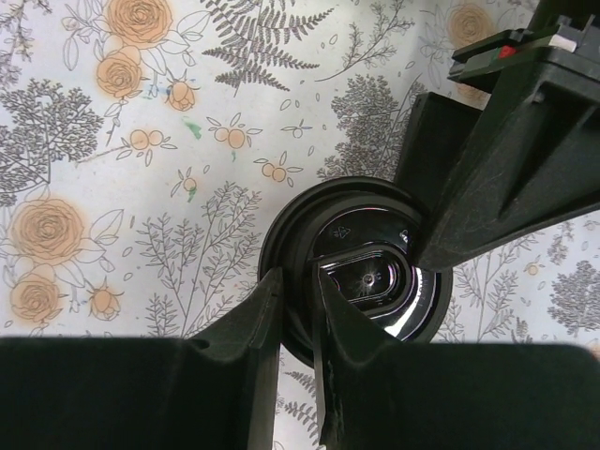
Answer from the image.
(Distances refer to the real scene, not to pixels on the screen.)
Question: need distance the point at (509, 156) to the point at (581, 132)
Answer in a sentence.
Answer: A straight line from the point at (509, 156) to the point at (581, 132) would be 26 millimetres long.

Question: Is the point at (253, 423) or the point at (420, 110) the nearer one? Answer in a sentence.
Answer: Of the point at (253, 423) and the point at (420, 110), nearest the camera position is the point at (253, 423).

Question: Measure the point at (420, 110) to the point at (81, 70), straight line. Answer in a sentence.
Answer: A straight line from the point at (420, 110) to the point at (81, 70) would be 207 millimetres long.

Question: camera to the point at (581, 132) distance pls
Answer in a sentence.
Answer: The estimated depth of the point at (581, 132) from the camera is 130 millimetres.

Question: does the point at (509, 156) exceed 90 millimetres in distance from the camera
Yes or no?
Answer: Yes

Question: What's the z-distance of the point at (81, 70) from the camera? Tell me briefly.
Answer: The depth of the point at (81, 70) is 228 millimetres.

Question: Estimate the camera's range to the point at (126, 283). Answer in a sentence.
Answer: The camera is separated from the point at (126, 283) by 230 millimetres.

